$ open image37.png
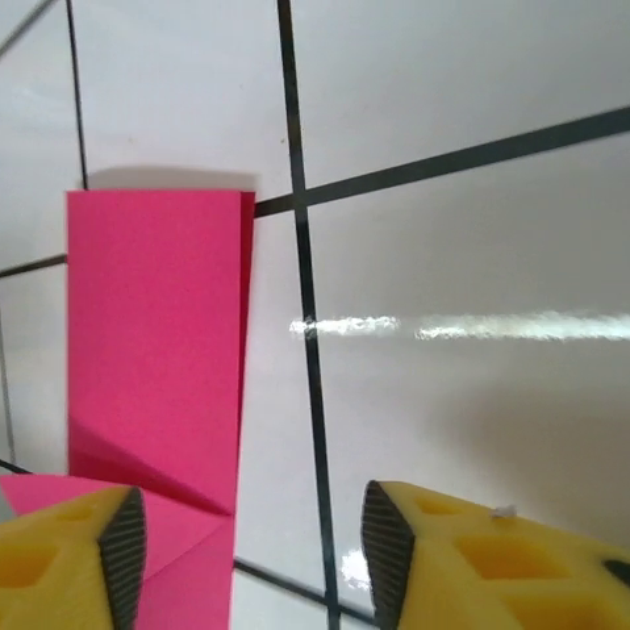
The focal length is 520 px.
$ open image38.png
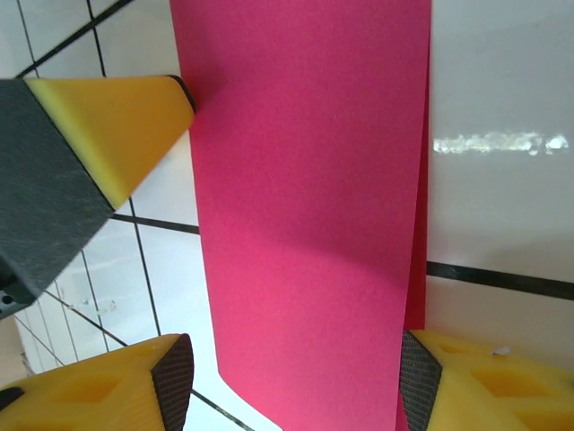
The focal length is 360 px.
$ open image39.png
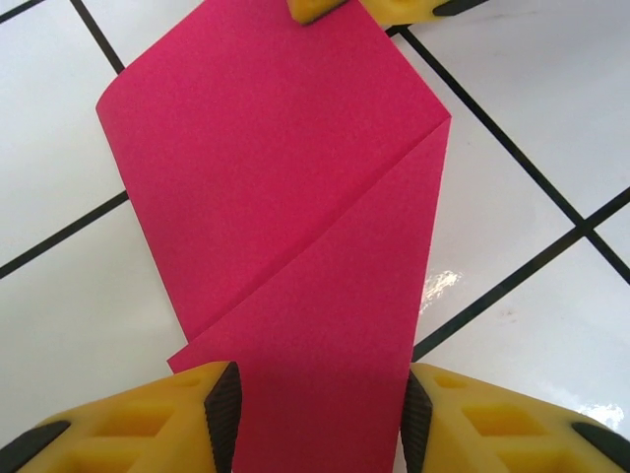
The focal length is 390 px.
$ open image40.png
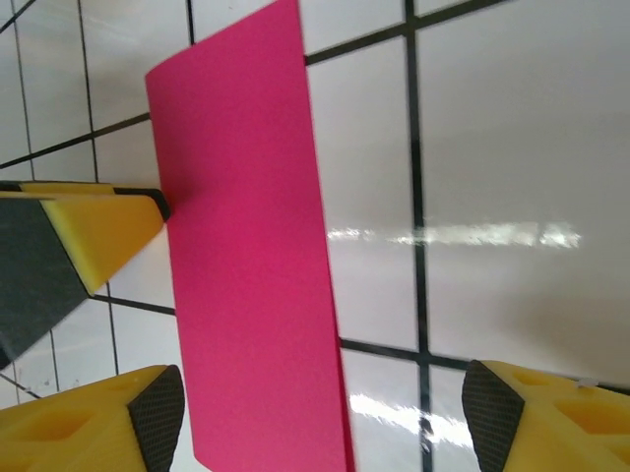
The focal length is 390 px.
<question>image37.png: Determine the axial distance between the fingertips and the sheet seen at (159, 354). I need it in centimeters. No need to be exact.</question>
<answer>8</answer>
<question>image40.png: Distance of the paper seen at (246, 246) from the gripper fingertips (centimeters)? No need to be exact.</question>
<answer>8</answer>
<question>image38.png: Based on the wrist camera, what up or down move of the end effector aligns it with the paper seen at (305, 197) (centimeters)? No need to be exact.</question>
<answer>3 up</answer>
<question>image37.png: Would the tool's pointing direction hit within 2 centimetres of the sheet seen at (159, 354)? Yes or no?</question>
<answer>No</answer>
